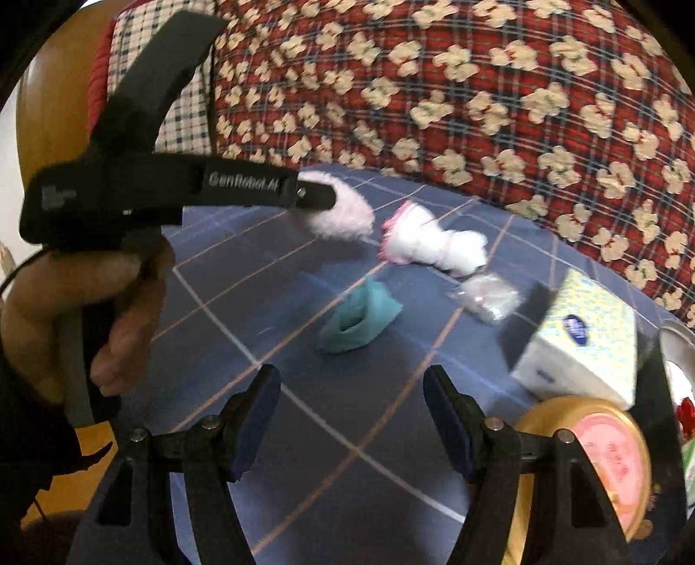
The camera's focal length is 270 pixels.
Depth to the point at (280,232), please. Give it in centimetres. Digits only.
31.5
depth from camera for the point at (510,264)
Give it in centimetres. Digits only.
28.3
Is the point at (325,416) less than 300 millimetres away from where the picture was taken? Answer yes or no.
Yes.
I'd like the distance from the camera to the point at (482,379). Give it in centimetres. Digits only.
16.7
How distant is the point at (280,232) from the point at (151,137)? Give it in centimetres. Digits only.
25.2
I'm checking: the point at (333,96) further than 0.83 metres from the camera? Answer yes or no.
No.
